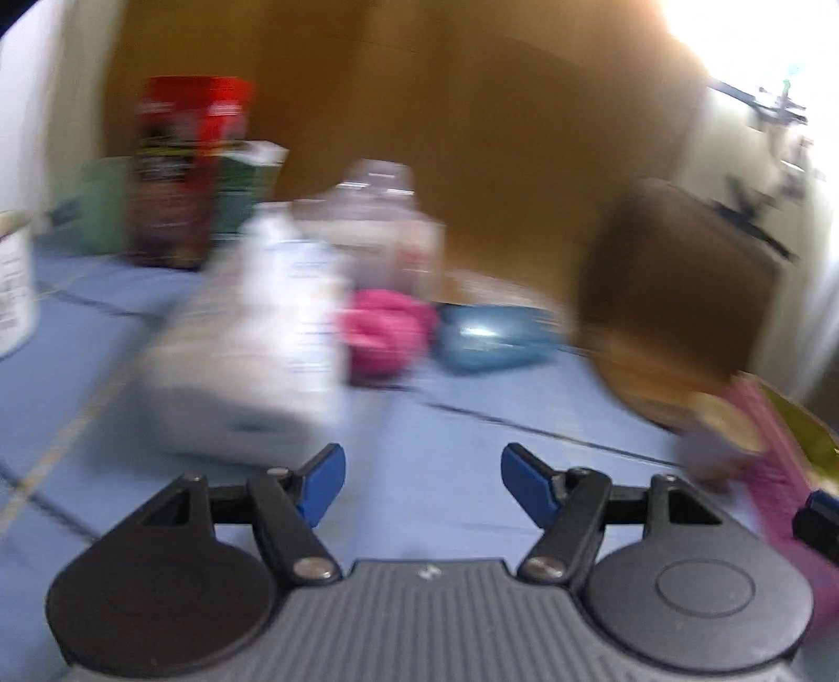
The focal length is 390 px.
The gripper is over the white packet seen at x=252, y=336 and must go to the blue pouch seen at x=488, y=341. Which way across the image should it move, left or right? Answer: Right.
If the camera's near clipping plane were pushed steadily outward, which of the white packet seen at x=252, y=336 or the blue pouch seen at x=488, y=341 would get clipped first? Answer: The white packet.
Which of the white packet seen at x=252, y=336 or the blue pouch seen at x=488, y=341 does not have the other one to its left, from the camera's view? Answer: The white packet.
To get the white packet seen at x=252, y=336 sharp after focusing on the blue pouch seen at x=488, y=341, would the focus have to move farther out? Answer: No.
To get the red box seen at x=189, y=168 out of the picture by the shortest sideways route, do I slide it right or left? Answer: Left.
